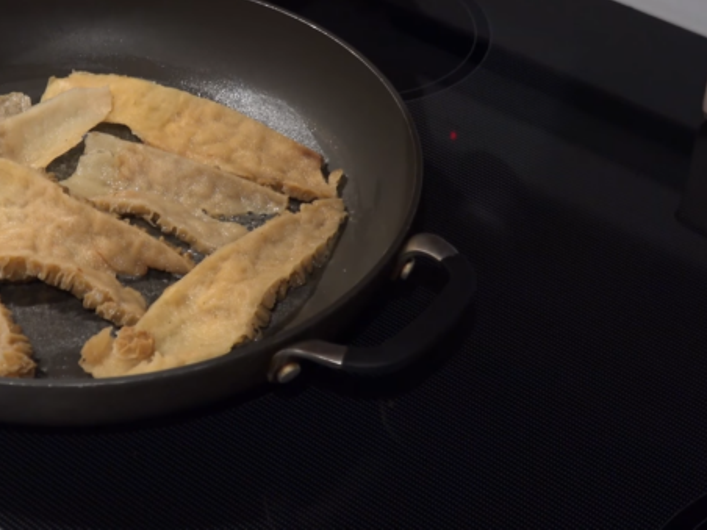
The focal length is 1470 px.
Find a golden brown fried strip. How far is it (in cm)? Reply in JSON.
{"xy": [19, 225], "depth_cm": 66.4}
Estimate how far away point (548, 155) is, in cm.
70.4
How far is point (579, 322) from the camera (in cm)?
62.3
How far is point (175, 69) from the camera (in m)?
0.760
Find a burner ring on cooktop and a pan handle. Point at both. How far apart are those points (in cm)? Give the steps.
Burner ring on cooktop: pixel (379, 13), depth ≈ 80.4 cm
Pan handle: pixel (407, 336), depth ≈ 56.0 cm
Difference in the image plane ≈ 15.6 cm
Depth difference = 80.4 - 56.0 = 24.4 cm
Total distance = √(difference in the image plane² + depth difference²) = √(15.6² + 24.4²) = 29.0 cm
